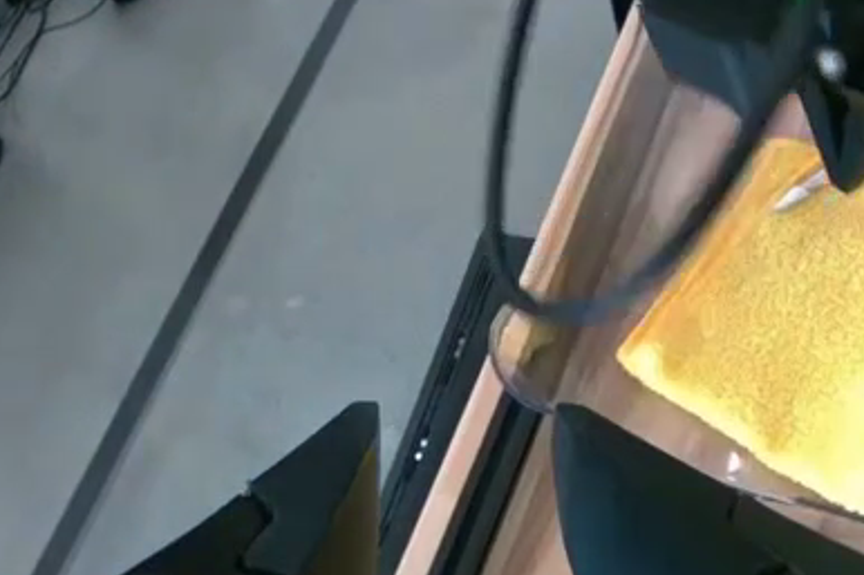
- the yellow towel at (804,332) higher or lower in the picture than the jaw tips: higher
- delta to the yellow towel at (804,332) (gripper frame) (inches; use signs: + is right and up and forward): (+6.8, -2.6, +8.2)
